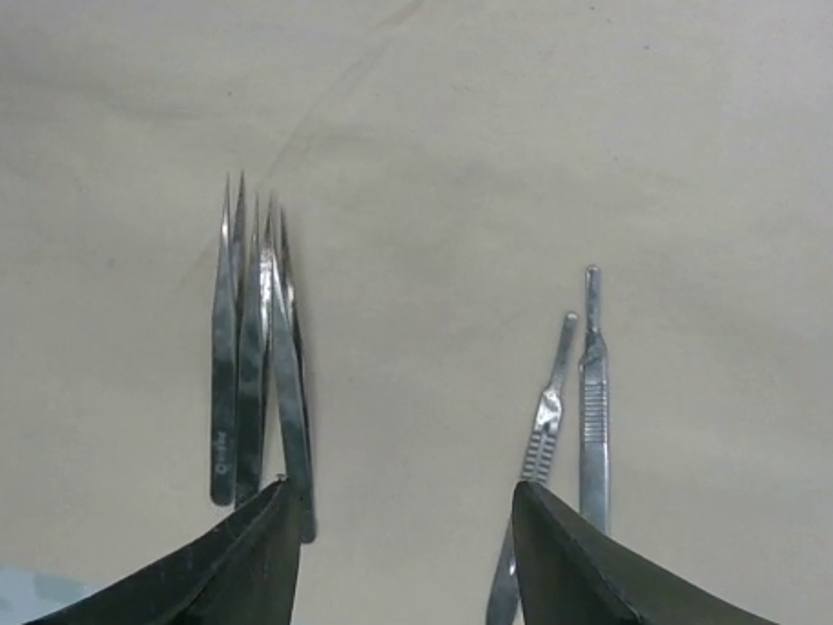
Input: Distance of the thin silver instrument near 549,414 from the gripper fingertips in centimeters? Tell me briefly.
Output: Estimated at 13.1 centimetres.
Input: To center the gripper on the tweezers near 225,310, go left or right? Tell me briefly.
Output: Looks like left.
Input: Moving forward 17 centimetres along where it's aimed, does the hand stay short of the tweezers near 225,310? (Y/N)
Output: N
